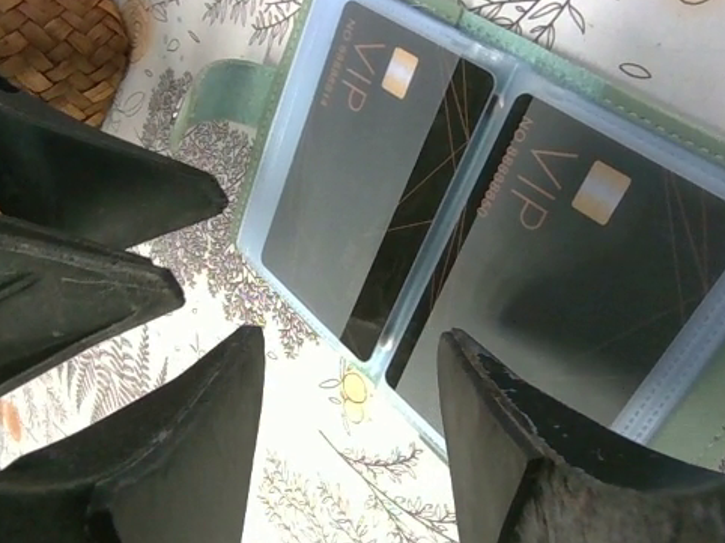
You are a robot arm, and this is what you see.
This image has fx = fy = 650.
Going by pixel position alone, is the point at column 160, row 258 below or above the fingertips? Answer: above
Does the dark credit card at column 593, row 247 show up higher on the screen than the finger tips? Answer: yes
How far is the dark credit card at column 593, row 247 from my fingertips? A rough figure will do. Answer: 0.06 m
